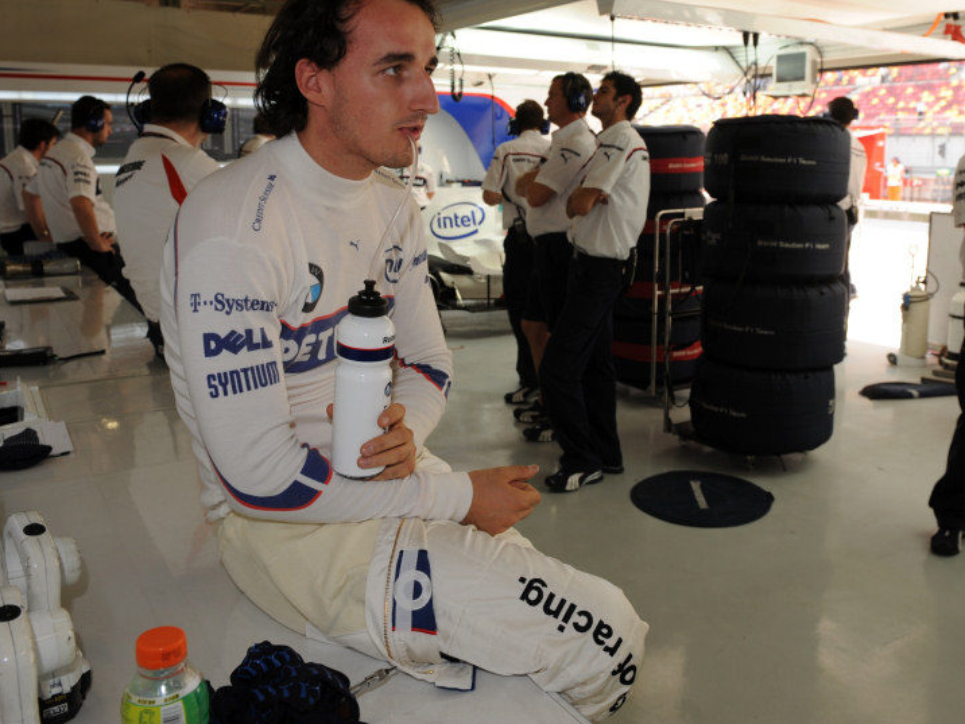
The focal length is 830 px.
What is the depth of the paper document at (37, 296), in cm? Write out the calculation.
Endpoints: (4, 295), (68, 294)
Actual size ≈ 38.9 cm
Size in the image = √((68 - 4)² + (295 - 294)²) = 64 px
Depth = focal length × actual size / size in the image = 830 × 38.9 / 64 = 504.5 cm
